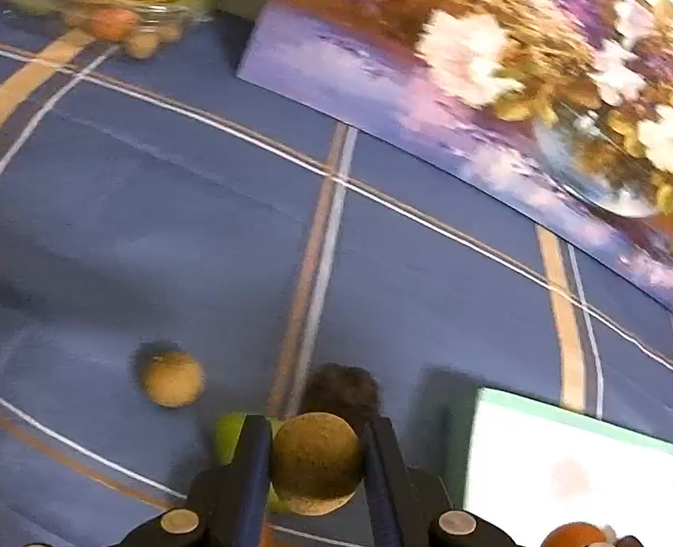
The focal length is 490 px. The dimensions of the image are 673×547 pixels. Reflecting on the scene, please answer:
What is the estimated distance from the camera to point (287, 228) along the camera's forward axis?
0.29 metres

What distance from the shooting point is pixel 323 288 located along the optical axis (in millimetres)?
276

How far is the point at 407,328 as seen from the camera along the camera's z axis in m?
0.29

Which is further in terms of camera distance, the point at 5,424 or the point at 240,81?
the point at 240,81

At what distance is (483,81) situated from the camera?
0.34 meters

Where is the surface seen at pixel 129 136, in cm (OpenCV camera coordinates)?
(-12.7, -8.7, 27.4)

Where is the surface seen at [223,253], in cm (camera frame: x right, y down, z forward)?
(-6.2, -1.1, 25.9)

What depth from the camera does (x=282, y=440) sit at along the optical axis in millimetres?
114

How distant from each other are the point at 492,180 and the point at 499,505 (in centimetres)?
26.1

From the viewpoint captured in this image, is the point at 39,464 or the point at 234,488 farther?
the point at 39,464

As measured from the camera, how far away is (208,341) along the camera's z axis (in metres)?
0.23

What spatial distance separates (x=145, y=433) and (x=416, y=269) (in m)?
0.20

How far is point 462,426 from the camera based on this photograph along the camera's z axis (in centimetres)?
25.0

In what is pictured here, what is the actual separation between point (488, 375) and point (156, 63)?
32.1cm

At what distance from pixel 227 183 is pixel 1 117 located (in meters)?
0.16

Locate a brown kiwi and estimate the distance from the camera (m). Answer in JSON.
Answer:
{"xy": [311, 462], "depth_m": 0.110}

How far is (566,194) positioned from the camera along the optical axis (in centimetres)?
39.6
